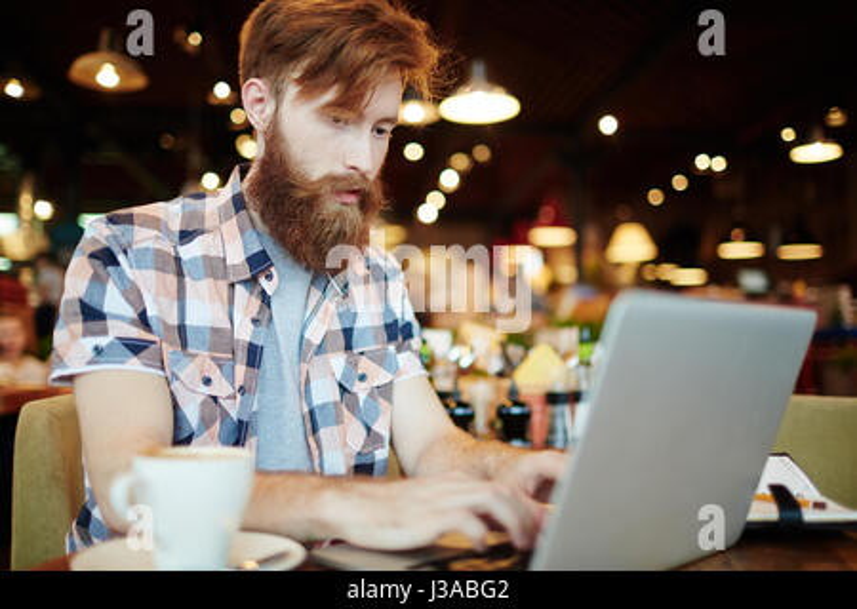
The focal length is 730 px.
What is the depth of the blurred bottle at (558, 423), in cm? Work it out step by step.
Opposite edges: (558, 390), (559, 449)
Real size ≈ 16.9 cm
Size in the image = √((559 - 558)² + (449 - 390)²) = 59 px
Distance = focal length · real size / size in the image = 730 · 16.9 / 59 = 209.1 cm
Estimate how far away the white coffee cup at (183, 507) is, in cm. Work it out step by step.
Opposite edges: (111, 497), (249, 497)
Real size ≈ 11.8 cm
Size in the image = 249 - 111 = 138 px
Distance = focal length · real size / size in the image = 730 · 11.8 / 138 = 62.4 cm
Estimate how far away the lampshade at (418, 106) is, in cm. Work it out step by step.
Opposite edges: (398, 115), (439, 115)
Real size ≈ 25.1 cm
Size in the image = 439 - 398 = 41 px
Distance = focal length · real size / size in the image = 730 · 25.1 / 41 = 446.9 cm
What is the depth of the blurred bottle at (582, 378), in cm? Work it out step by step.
Opposite edges: (589, 326), (574, 444)
Real size ≈ 36.5 cm
Size in the image = √((589 - 574)² + (444 - 326)²) = 119 px
Distance = focal length · real size / size in the image = 730 · 36.5 / 119 = 223.9 cm
